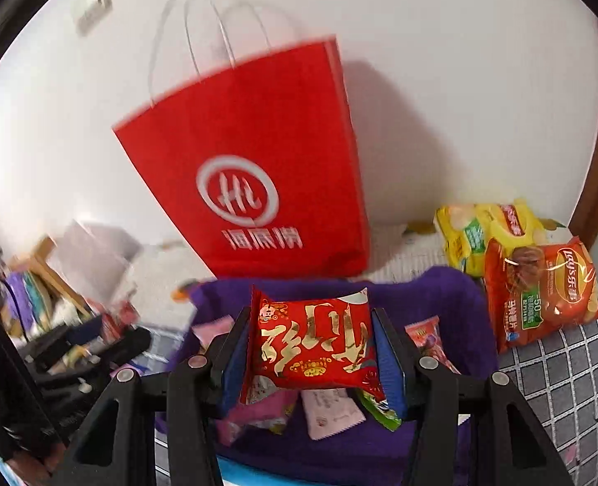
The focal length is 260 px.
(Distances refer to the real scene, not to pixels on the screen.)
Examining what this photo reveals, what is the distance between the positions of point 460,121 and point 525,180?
170 mm

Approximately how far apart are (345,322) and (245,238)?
0.686 feet

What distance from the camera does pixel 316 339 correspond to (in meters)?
0.098

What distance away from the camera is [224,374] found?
0.073 m

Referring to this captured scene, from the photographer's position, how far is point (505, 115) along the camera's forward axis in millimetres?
225

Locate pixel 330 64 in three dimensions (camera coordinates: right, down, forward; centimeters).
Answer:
(2.0, -12.7, 14.7)

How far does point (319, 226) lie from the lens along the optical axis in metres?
0.256

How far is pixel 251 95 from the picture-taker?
0.167m

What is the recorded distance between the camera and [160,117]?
18.5 cm

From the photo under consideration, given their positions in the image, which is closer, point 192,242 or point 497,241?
point 497,241

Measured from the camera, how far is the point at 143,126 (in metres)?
0.193

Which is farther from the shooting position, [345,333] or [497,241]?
[497,241]

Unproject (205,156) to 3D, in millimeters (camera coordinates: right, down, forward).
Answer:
(-86, -79, 212)

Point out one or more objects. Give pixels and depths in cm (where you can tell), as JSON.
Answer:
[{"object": "orange crisp bag", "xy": [544, 294]}, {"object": "grey checked blanket", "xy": [565, 372]}, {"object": "yellow crisp bag", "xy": [482, 232], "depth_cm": 24.7}]

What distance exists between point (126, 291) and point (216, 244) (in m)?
0.293

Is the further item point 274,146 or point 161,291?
point 161,291

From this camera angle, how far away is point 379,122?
283 mm

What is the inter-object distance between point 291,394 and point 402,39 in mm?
393
